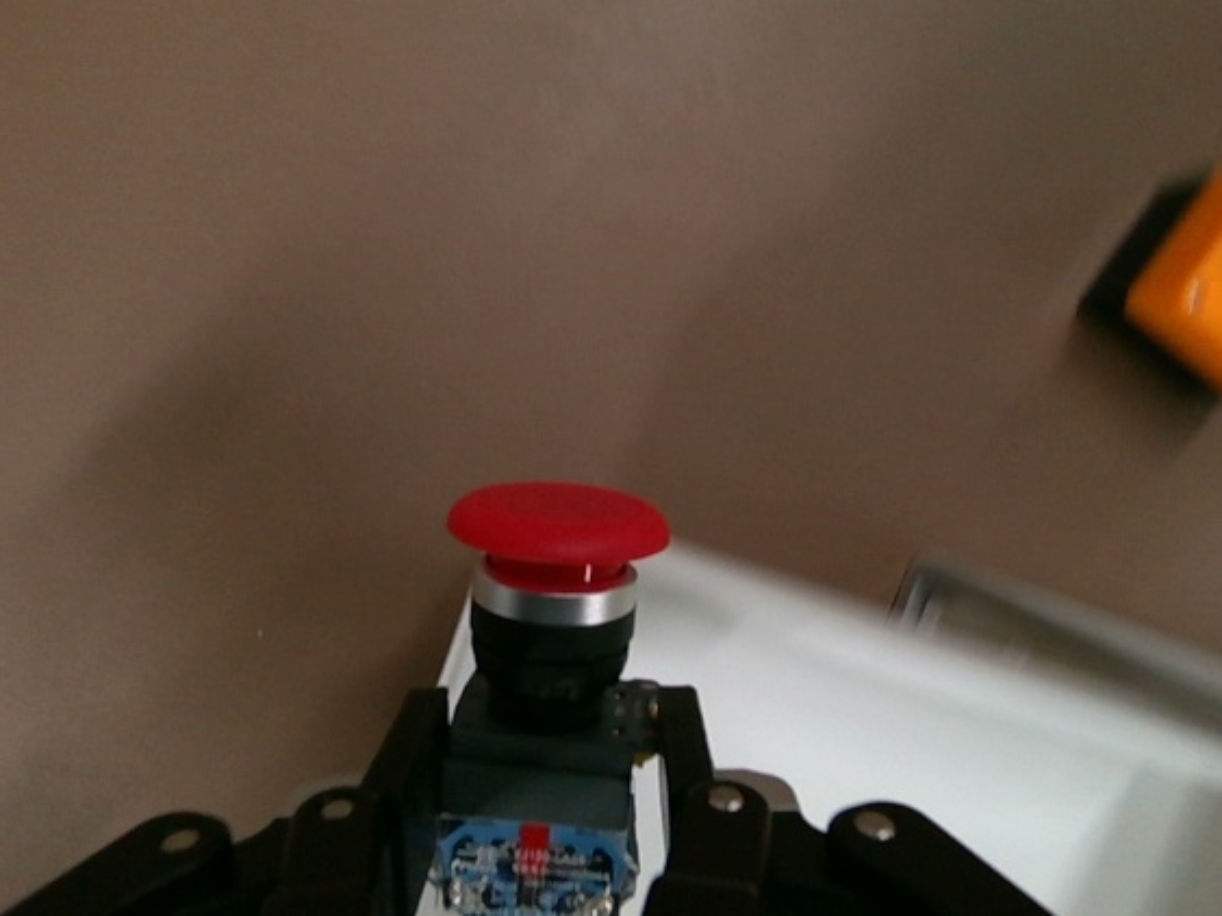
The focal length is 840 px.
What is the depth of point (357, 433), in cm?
36.3
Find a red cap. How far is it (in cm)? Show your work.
Position in the image: (545, 535)
Endpoints: (456, 537), (667, 537)
Size in pixels = 667 - 456 = 211 px
Physical size ≈ 3.5 cm
Distance from the camera = focal length * physical size / size in pixels = 840 * 3.5 / 211 = 13.9 cm
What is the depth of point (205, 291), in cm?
35.1
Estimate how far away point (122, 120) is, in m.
0.340
